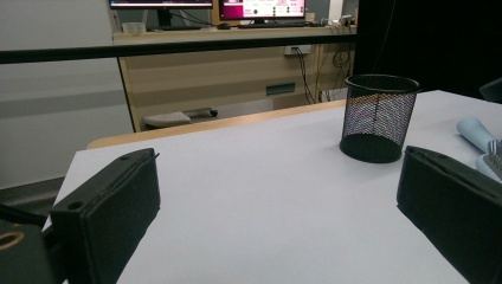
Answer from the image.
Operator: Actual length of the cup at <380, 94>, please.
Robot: 12.6 centimetres
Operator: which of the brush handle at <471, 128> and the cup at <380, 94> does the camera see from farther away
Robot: the brush handle
